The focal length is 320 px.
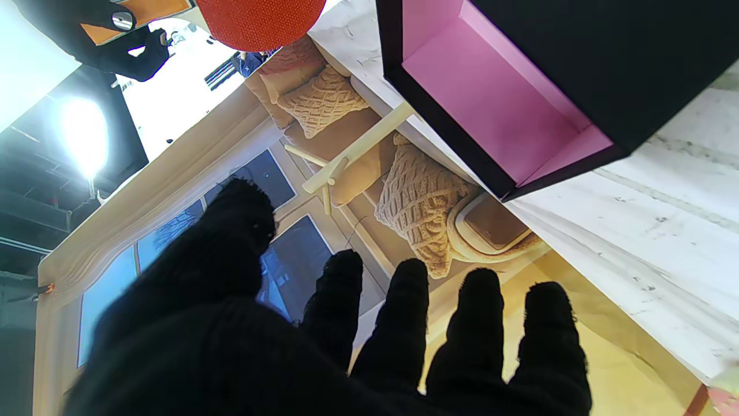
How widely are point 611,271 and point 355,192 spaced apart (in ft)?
1.45

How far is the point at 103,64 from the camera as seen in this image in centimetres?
31.3

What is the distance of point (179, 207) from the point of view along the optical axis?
826 millimetres

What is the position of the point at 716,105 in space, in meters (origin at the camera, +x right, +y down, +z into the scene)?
(0.155, -0.047, 0.136)

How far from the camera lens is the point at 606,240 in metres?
0.29

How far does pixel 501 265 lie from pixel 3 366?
3.02m

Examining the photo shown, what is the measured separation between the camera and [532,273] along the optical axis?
0.48 m

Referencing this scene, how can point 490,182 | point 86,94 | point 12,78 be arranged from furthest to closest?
point 86,94 > point 12,78 > point 490,182

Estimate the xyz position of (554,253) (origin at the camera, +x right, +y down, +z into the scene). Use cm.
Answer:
(28.9, 6.5, 48.6)

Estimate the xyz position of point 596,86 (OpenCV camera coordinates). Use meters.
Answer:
(0.070, -0.038, 0.096)

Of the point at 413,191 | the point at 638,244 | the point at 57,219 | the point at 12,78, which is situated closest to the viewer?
the point at 638,244

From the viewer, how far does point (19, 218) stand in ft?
9.08

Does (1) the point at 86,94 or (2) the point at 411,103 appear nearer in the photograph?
(2) the point at 411,103

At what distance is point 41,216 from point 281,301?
147.58 inches

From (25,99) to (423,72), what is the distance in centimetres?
125.8

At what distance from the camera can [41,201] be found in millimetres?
3005

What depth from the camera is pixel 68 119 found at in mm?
3709

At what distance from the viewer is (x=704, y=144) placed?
15.2 centimetres

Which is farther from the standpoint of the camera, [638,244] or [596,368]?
[596,368]

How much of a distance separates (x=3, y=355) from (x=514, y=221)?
3051 millimetres

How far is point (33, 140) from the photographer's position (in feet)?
10.82

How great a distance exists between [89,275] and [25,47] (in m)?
0.63
